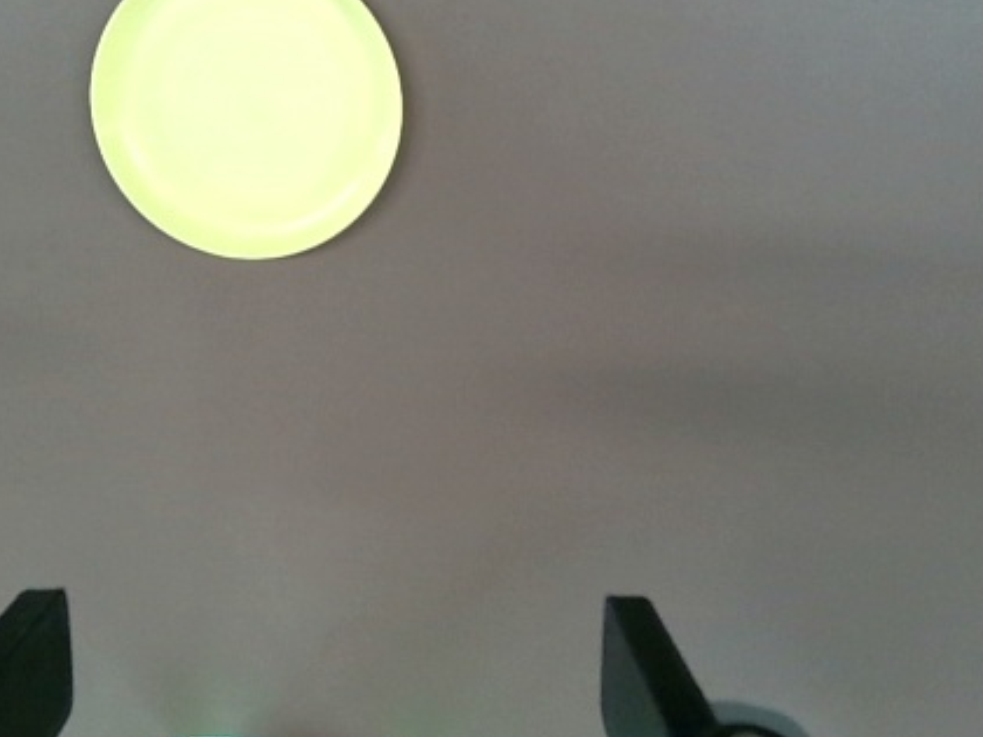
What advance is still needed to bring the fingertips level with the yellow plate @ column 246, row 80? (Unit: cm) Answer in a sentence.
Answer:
The gripper's remaining advance to be level with the yellow plate @ column 246, row 80 is 40.0 cm.
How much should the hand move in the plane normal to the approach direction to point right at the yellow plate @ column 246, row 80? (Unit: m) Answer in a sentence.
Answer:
In the gripper's own frame, pointing the fingers straight at the yellow plate @ column 246, row 80 calls for a shift of 0.081 m to the left and 0.140 m up.
